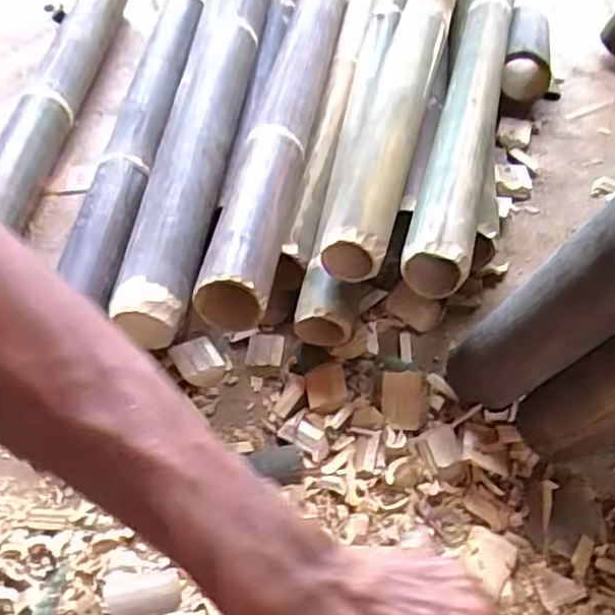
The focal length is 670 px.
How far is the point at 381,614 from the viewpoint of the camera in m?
0.269

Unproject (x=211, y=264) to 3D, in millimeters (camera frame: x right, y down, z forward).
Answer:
(-79, -35, 562)

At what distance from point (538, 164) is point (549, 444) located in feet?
1.310

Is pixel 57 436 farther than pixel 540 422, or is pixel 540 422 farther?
pixel 540 422

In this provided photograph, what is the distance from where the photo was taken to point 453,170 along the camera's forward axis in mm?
630

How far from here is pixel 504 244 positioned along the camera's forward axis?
0.730m

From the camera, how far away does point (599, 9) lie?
1091mm

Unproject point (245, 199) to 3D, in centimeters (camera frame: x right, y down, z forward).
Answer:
(-5.6, -9.8, 61.6)

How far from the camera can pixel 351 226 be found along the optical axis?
22.28 inches

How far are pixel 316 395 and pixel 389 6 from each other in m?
0.536

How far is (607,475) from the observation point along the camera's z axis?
1.817ft

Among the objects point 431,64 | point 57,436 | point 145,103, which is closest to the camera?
point 57,436

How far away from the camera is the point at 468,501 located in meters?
0.545

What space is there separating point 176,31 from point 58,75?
0.598 feet

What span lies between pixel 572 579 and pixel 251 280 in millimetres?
343

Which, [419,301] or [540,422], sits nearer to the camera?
[540,422]

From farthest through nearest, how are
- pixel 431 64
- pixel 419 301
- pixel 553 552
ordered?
pixel 431 64 > pixel 419 301 > pixel 553 552

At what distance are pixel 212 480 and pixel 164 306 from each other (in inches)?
11.92

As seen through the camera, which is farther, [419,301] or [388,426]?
[419,301]

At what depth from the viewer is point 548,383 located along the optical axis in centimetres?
54.3

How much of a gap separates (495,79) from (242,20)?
0.978ft

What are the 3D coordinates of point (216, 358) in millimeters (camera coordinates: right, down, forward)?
(-88, 49, 644)

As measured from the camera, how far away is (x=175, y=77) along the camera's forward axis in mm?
842
